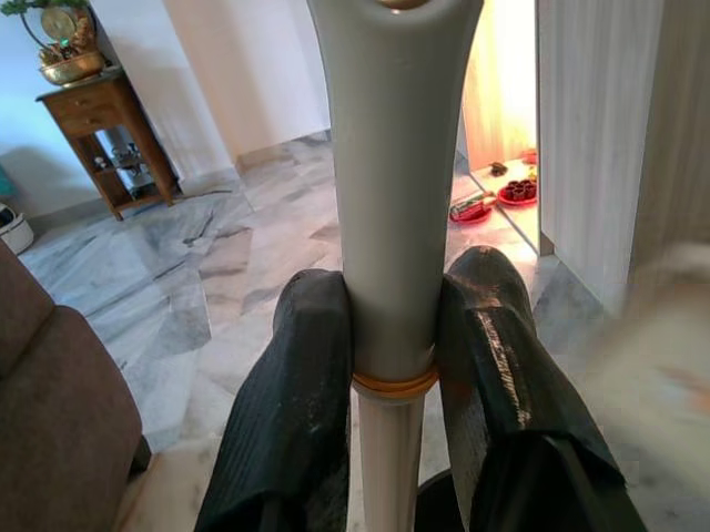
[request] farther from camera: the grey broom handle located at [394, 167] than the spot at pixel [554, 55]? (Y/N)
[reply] N
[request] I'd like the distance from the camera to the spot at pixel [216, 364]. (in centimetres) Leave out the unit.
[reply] 124.3
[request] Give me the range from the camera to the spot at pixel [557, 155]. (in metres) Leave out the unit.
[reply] 1.030
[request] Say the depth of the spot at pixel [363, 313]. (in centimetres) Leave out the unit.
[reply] 8.9
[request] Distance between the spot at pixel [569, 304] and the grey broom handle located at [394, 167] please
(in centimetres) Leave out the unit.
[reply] 115.1
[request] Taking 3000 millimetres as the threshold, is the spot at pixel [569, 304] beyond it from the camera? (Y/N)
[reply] N
